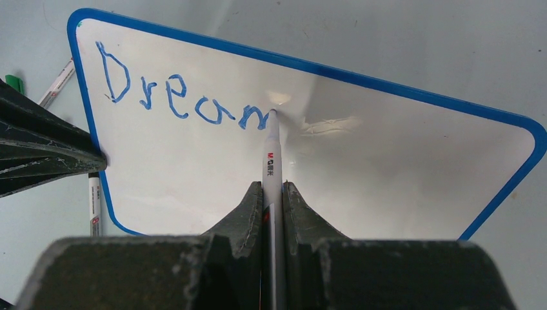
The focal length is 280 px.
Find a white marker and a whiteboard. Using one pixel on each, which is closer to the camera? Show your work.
White marker: at (272, 179), depth ≈ 13.4 cm
Whiteboard: at (407, 159), depth ≈ 17.8 cm
Compare the depths: 13.4 < 17.8
Closer: white marker
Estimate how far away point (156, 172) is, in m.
0.234
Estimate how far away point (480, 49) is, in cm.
34.8
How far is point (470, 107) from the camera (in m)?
0.154
